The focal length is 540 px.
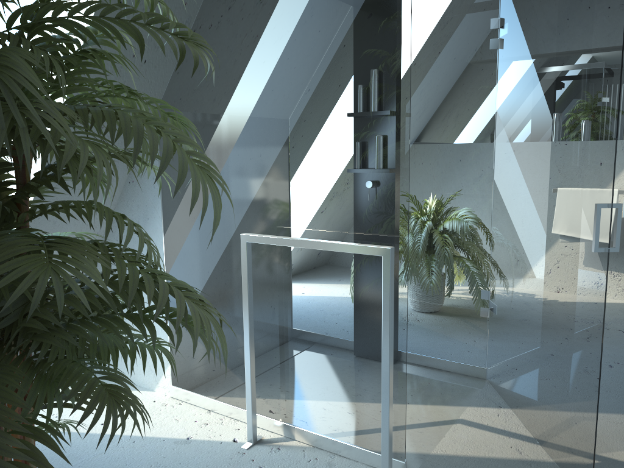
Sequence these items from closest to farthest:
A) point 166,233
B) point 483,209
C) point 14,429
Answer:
1. point 14,429
2. point 166,233
3. point 483,209

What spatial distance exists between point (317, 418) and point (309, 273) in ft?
1.92

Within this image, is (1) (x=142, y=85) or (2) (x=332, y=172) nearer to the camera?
(2) (x=332, y=172)

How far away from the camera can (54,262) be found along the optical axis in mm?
747

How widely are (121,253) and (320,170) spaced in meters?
1.09

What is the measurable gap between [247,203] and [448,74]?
1.25 metres

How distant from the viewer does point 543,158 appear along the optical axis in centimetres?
209

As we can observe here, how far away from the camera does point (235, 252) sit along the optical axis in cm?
227

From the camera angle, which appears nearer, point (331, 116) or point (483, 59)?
point (331, 116)

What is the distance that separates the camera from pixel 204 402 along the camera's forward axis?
2489mm

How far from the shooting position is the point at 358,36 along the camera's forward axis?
5.99 ft

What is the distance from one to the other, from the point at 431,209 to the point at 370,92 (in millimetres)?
1136

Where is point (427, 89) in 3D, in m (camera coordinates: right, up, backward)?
(0.59, 0.73, -2.75)

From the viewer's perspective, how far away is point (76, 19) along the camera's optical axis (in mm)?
1047

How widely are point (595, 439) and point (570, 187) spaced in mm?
837

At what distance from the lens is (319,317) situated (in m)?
2.07

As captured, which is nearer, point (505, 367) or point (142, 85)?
point (142, 85)

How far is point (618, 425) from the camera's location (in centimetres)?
230

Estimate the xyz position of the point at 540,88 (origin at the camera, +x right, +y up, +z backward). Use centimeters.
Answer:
(89, 57, -210)

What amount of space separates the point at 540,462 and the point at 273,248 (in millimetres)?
1299

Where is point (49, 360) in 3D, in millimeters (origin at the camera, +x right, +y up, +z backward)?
(-465, -224, -959)

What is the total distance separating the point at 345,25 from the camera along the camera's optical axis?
1.85 meters

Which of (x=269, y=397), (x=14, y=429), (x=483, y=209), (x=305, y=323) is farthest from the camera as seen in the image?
(x=483, y=209)
